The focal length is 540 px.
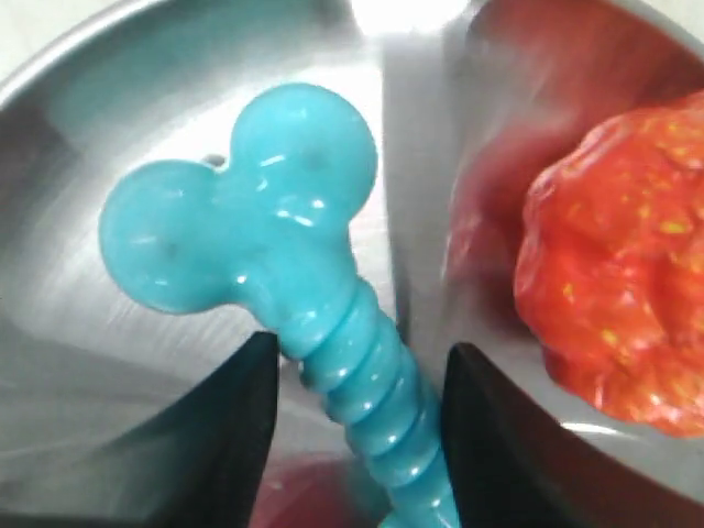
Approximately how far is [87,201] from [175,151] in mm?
24

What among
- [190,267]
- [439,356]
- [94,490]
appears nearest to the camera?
[94,490]

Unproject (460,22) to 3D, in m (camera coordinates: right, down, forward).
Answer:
(0.027, -0.054, 0.135)

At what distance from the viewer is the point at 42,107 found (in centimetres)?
12.7

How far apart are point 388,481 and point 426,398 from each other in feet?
0.064

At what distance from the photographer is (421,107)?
135mm

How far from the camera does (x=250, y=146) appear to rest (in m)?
0.115

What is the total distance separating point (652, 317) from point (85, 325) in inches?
5.13

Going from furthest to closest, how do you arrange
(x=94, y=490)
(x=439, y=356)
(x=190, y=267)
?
1. (x=439, y=356)
2. (x=190, y=267)
3. (x=94, y=490)

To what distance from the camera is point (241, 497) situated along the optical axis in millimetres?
87

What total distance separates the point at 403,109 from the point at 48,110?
0.274ft

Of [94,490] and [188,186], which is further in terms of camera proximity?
[188,186]

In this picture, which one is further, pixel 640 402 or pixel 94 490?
pixel 640 402

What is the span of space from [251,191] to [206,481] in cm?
6.4

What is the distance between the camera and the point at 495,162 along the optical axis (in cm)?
13.9

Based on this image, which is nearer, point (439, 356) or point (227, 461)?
point (227, 461)

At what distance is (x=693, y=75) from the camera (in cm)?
14.0

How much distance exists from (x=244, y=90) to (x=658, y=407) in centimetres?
11.6

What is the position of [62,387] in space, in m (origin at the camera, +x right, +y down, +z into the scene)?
(-0.072, 0.036, 0.137)

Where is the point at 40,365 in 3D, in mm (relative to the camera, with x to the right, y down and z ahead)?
(-77, 31, 135)

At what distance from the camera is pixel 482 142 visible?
0.452 feet

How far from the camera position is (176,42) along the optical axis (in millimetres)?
130

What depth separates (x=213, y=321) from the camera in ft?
0.466
